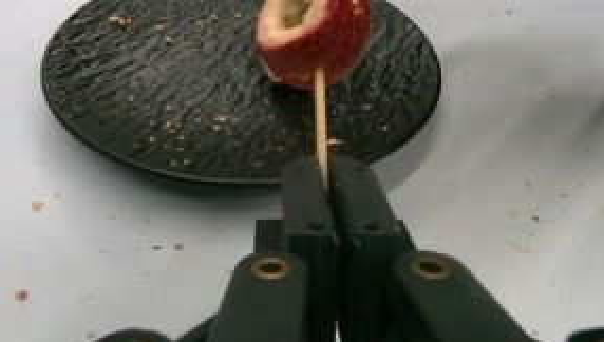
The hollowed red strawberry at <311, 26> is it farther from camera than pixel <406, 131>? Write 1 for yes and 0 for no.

0

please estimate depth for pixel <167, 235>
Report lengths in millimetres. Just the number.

185

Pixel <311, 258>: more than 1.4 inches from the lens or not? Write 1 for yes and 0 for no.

1

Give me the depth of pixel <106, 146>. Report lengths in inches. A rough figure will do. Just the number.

7

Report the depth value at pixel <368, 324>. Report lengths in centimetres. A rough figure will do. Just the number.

8

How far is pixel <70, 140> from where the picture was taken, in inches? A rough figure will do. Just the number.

9

